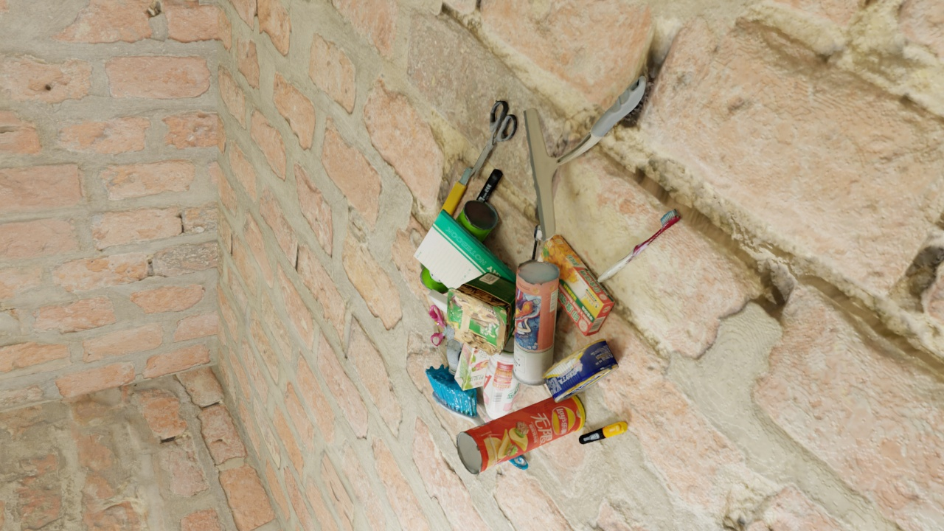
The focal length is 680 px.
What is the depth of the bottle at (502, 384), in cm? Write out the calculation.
Opposite edges: (512, 338), (486, 420)
Real size across the view ≈ 16.1 cm
Apparent size = √((512 − 486)² + (420 − 338)²) = 86 px
Depth = focal length × real size ÷ apparent size = 680 × 16.1 ÷ 86 = 127.3 cm
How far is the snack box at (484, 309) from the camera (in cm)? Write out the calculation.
Opposite edges: (487, 272), (488, 354)
Real size across the view ≈ 14.4 cm
Apparent size = √((488 − 487)² + (354 − 272)²) = 82 px
Depth = focal length × real size ÷ apparent size = 680 × 14.4 ÷ 82 = 119.4 cm
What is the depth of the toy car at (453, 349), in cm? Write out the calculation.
Opposite edges: (448, 324), (452, 374)
Real size across the view ≈ 10.4 cm
Apparent size = √((452 − 448)² + (374 − 324)²) = 50 px
Depth = focal length × real size ÷ apparent size = 680 × 10.4 ÷ 50 = 141.4 cm
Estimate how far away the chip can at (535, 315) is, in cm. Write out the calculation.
Opposite edges: (538, 261), (533, 385)
Real size across the view ≈ 20.5 cm
Apparent size = √((538 − 533)² + (385 − 261)²) = 124 px
Depth = focal length × real size ÷ apparent size = 680 × 20.5 ÷ 124 = 112.4 cm
